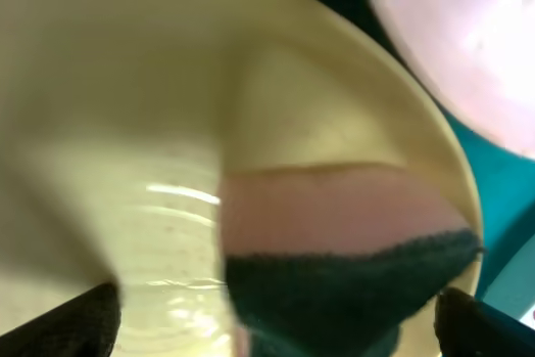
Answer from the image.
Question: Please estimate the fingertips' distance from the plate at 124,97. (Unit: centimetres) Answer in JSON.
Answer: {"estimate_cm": 6.6}

